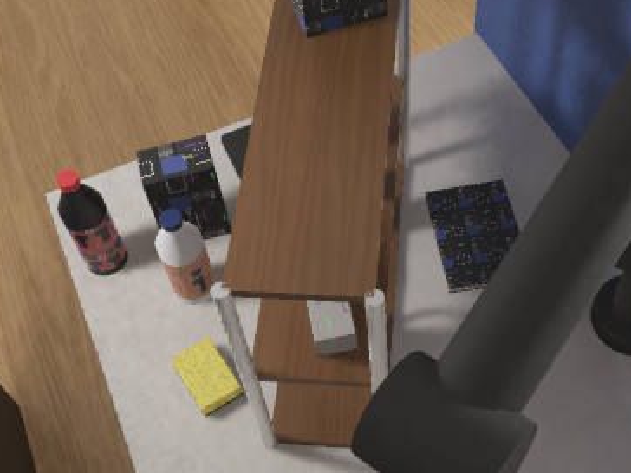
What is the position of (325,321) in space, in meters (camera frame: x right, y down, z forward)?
(0.011, 0.097, 1.058)

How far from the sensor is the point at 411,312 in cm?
133.0

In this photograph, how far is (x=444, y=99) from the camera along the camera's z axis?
1553mm

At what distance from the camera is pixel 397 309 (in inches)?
52.55

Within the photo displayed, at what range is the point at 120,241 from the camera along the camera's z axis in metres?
1.391

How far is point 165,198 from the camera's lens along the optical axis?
1330 mm

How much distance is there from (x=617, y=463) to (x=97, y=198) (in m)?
0.782

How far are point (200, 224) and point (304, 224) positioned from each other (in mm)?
478

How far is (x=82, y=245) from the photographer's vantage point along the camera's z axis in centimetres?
134.4

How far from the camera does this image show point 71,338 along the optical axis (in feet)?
6.767

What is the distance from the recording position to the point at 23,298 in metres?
2.134

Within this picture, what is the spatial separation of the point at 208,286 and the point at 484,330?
0.775 metres

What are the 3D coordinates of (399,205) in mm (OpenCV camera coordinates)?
(128, -47, 1423)
